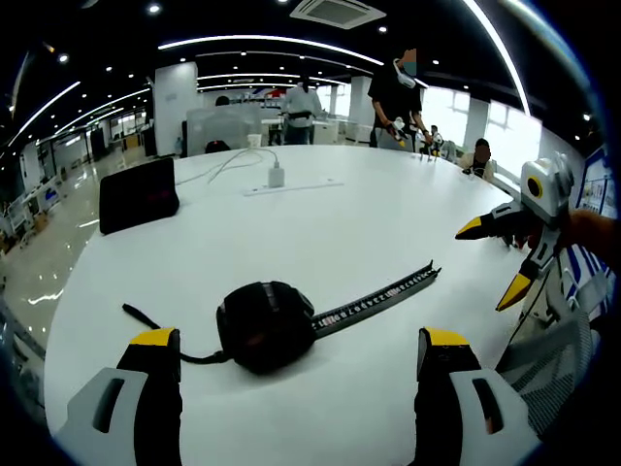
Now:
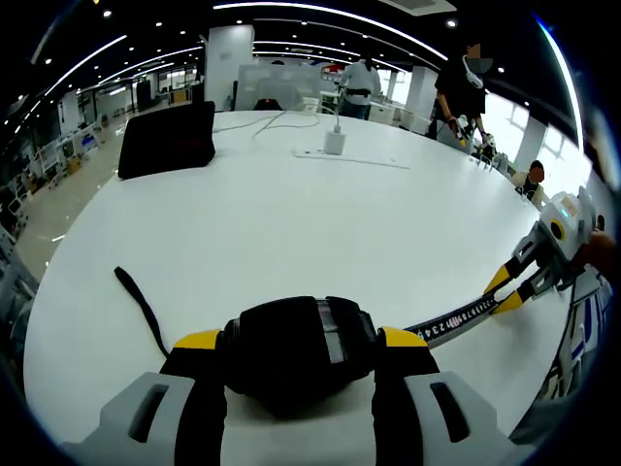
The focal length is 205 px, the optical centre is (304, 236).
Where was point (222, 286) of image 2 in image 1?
[208, 302]
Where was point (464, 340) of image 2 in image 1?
[407, 303]
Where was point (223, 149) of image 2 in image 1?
[185, 198]
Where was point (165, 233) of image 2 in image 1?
[156, 273]
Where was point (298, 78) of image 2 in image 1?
[241, 114]
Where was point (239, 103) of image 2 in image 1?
[190, 146]
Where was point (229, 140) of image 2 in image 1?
[189, 189]
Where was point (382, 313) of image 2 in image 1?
[327, 299]
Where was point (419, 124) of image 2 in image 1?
[364, 133]
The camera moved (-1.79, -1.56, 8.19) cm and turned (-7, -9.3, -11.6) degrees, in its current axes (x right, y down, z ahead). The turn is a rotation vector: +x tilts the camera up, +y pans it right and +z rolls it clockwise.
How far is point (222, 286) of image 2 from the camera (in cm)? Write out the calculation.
Same point in image 1: (208, 302)
Lens distortion: too large to triangulate
Estimated depth ≈ 18.2 cm
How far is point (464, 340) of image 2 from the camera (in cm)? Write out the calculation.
Same point in image 1: (407, 303)
Lens distortion: too large to triangulate
Estimated depth ≈ 15.4 cm
